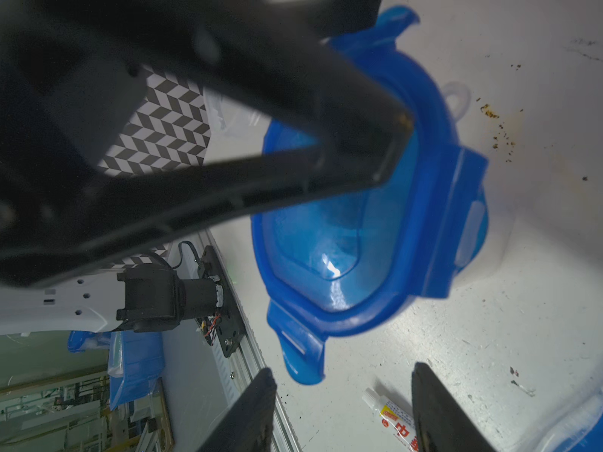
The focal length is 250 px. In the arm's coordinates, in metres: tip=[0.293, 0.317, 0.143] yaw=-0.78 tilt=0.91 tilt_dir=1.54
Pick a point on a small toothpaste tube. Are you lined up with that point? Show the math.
Small toothpaste tube: pixel (397, 422)
Going straight down, the gripper lands at: (442, 331)
Offset right in the image ≈ -0.039 m
Offset up in the image ≈ -0.073 m
Image right, in the arm's axes = (cos(yaw), sin(yaw)) = (cos(-0.78), sin(-0.78)) = (0.711, -0.703)
Image up, in the arm's axes = (-sin(yaw), cos(yaw)) = (0.703, 0.711)
Move = offset right × image right + offset up × image up = -0.039 × (0.711, -0.703) + (-0.073) × (0.703, 0.711) = (-0.079, -0.024) m
Goal = tip + move = (0.293, 0.317) + (-0.079, -0.024) = (0.214, 0.293) m
Distance to move = √((-0.079)² + (-0.024)²) = 0.083 m
Lined up (within 0.02 m)? 0.083 ≥ 0.02, so no
